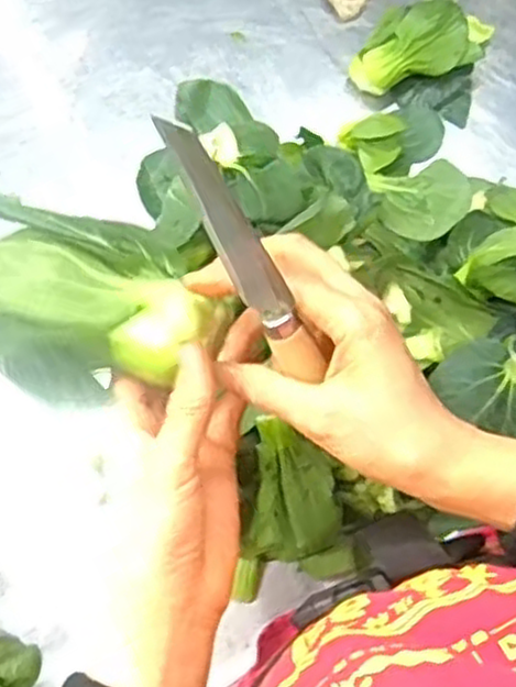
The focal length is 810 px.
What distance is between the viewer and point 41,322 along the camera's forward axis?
1.344 ft

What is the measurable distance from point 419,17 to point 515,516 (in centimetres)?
43.0

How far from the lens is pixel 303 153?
61.9 cm

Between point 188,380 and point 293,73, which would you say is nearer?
point 188,380

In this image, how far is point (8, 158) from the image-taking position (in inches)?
26.90

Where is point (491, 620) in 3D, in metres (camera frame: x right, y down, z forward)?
(0.089, 0.105, 0.307)

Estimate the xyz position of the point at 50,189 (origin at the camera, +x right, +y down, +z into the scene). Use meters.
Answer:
(-0.171, -0.128, 0.675)

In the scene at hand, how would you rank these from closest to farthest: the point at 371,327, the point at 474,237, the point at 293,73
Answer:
the point at 371,327 → the point at 474,237 → the point at 293,73

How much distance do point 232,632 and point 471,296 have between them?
29.6cm

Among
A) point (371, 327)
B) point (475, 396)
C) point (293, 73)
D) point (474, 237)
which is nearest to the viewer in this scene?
point (371, 327)

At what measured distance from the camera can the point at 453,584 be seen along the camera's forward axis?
355 millimetres

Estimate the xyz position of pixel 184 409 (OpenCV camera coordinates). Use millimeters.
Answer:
(-35, 31, 389)

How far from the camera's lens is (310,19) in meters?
0.695

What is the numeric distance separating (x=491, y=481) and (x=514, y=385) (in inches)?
8.29

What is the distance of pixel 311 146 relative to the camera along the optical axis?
61.4 centimetres

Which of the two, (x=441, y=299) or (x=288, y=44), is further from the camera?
(x=288, y=44)

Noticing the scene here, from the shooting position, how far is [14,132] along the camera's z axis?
0.691 m

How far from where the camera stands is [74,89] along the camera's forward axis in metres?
0.697

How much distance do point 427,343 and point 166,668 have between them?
303mm

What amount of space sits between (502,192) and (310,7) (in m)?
0.238

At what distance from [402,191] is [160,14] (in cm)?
28.0

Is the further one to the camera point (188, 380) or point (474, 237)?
point (474, 237)

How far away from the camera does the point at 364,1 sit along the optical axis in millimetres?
682
